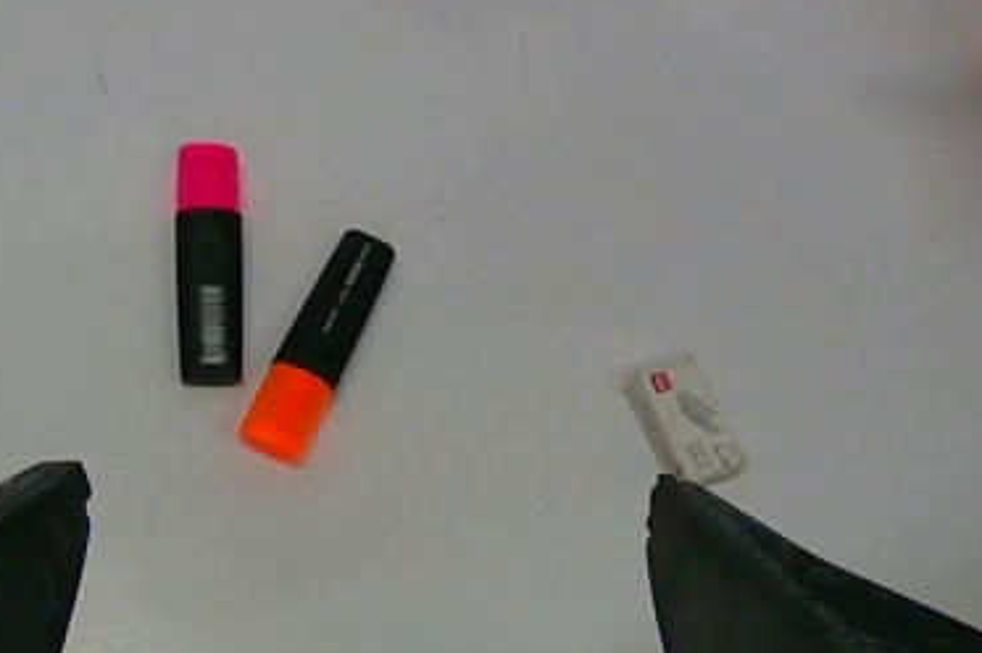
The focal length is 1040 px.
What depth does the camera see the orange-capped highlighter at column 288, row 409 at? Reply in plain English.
The distance from the camera to the orange-capped highlighter at column 288, row 409 is 39.4 centimetres.
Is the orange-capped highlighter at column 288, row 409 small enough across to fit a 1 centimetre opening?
No
